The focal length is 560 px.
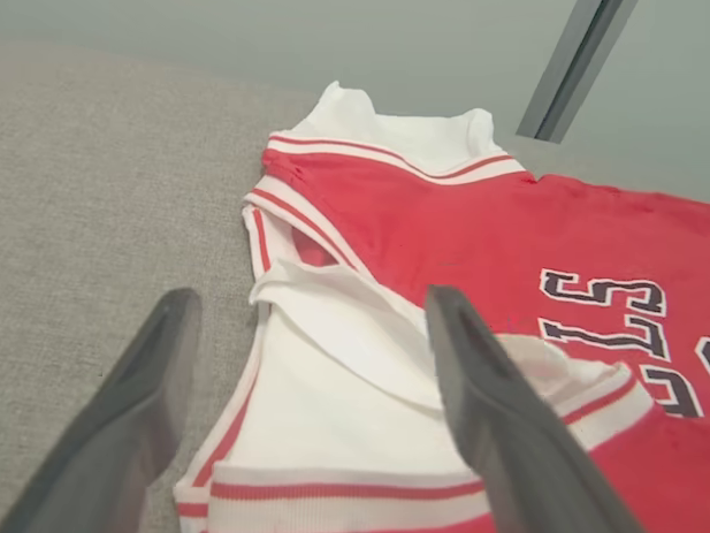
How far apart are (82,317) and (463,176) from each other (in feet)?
0.705

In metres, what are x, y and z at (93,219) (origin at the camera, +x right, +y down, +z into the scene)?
(-0.112, -0.020, 0.234)

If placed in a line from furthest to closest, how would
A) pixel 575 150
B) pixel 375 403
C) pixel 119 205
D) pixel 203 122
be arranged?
pixel 575 150 > pixel 203 122 > pixel 119 205 > pixel 375 403

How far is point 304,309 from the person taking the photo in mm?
195

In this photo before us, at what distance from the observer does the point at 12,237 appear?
216mm

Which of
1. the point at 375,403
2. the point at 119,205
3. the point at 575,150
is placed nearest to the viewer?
the point at 375,403

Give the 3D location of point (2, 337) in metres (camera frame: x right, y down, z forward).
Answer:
(-0.118, 0.024, 0.181)

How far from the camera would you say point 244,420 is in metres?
0.164

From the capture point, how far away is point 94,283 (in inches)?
8.16

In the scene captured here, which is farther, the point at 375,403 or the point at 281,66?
the point at 281,66

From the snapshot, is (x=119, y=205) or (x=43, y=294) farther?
(x=119, y=205)

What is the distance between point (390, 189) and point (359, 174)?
0.017 m

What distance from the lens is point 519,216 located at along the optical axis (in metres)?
0.306

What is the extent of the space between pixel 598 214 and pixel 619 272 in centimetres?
5.6

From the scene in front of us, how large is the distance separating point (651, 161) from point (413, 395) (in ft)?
2.482

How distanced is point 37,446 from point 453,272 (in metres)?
0.174

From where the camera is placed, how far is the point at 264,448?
15.4 cm

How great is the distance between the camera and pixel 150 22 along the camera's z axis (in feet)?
2.121

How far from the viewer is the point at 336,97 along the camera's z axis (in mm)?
377

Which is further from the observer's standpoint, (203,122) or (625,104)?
(625,104)

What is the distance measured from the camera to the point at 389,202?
278mm

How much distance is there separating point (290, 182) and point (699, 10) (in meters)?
0.662

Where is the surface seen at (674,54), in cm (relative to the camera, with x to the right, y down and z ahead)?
(39.5, -26.2, 70.6)
